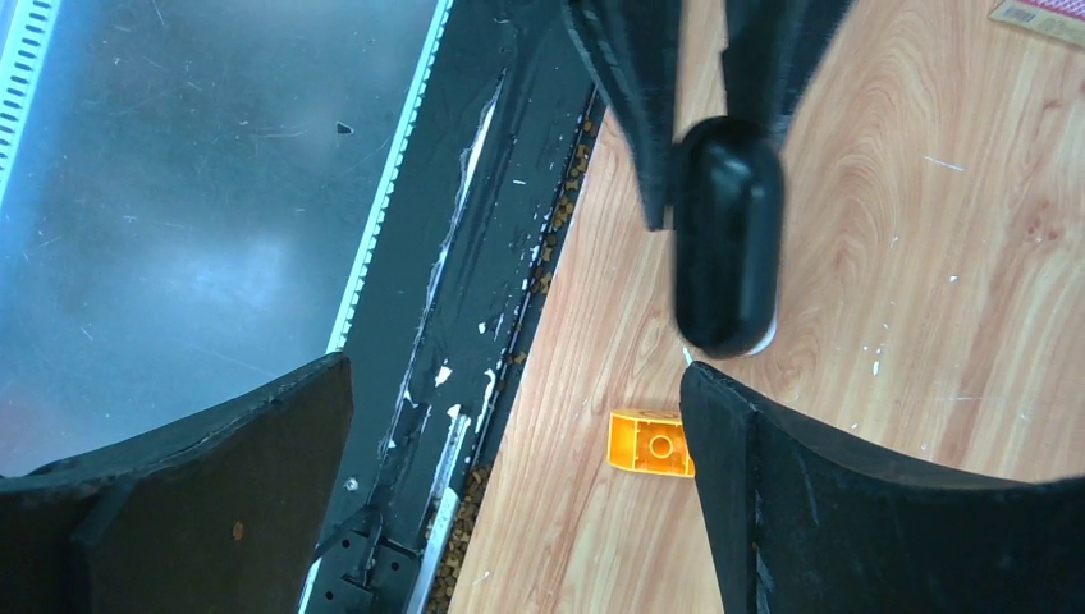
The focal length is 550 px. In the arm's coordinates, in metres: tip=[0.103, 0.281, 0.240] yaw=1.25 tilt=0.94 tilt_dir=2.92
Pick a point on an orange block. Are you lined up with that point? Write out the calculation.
Orange block: pixel (651, 445)
Where the gripper would land if lowered vertically: (578, 350)
Error right in the image ≈ 0.046 m
Error up in the image ≈ -0.055 m
Image right, in the arm's axes = (cos(yaw), sin(yaw)) = (cos(1.25), sin(1.25)) = (0.315, 0.949)
Image up, in the arm's axes = (-sin(yaw), cos(yaw)) = (-0.949, 0.315)
Move = error right × image right + error up × image up = 0.046 × (0.315, 0.949) + (-0.055) × (-0.949, 0.315) = (0.067, 0.026) m
Target = tip + move = (0.103, 0.281) + (0.067, 0.026) = (0.170, 0.307) m
Distance to move = √(0.067² + 0.026²) = 0.072 m
Lined up (within 0.02 m)? 0.072 ≥ 0.02, so no
